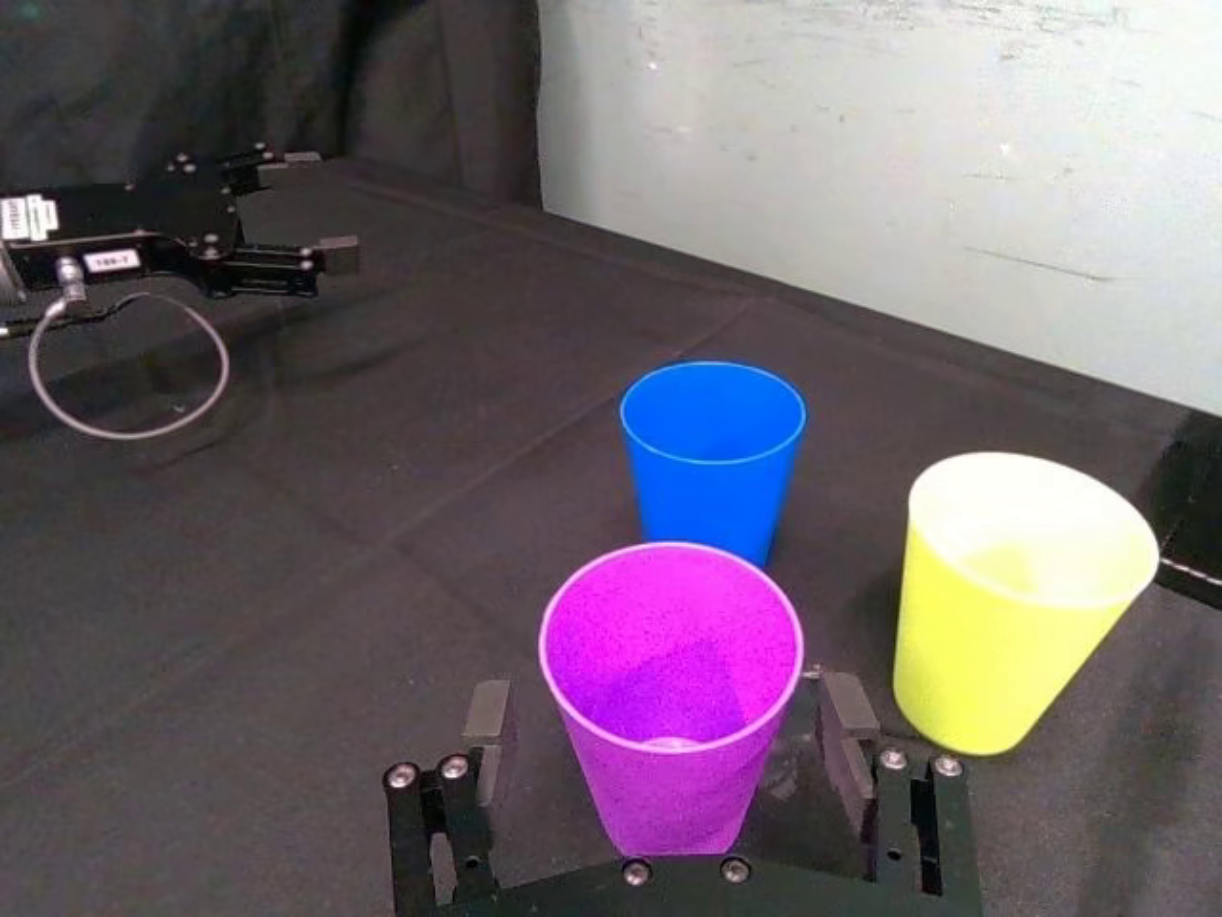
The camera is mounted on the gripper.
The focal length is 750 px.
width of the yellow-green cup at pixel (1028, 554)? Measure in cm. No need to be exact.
6 cm, roughly.
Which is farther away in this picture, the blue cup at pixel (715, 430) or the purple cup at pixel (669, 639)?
I'd go with the blue cup.
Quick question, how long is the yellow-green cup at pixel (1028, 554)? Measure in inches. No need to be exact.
That's around 4 in.
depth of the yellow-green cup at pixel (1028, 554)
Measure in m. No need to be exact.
It's 0.24 m away.
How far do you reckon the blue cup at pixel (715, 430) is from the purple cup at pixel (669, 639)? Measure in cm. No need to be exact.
Looks like 11 cm.
